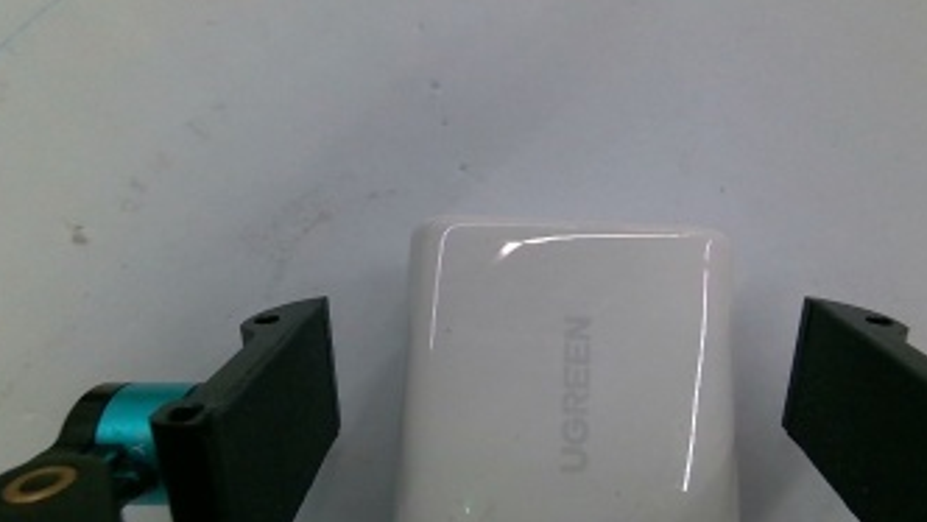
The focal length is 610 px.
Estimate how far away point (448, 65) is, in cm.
11.6
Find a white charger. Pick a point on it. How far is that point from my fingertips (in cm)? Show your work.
Where the fingertips would meet: pixel (560, 366), depth ≈ 11.4 cm
White charger: pixel (568, 487), depth ≈ 7.6 cm
Forward = object depth − fingertip depth = 7.6 − 11.4 = -3.8 cm
Right of the fingertips ≈ -0.2 cm
Down from the fingertips ≈ 1.3 cm
Total distance = √(forward² + right² + down²) = √((-3.8)² + (-0.2)² + 1.3²) = 4.0 cm
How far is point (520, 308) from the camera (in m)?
0.080
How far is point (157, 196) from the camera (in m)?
0.110
